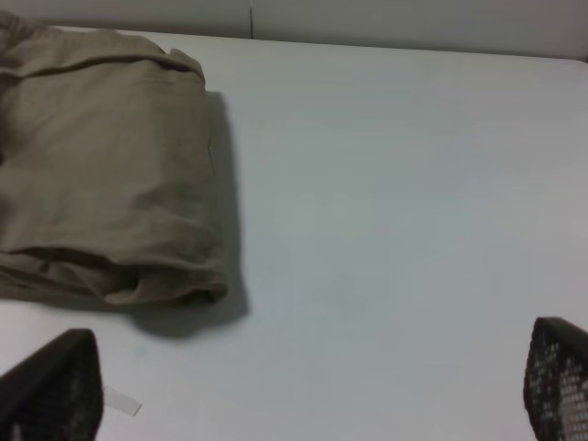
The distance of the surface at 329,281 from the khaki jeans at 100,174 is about 18.9 cm.
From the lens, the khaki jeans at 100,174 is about 38.4 cm away.
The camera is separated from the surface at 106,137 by 41.0 cm.
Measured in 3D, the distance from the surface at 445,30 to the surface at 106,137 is 43.8 cm.
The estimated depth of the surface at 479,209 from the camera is 49.5 cm.
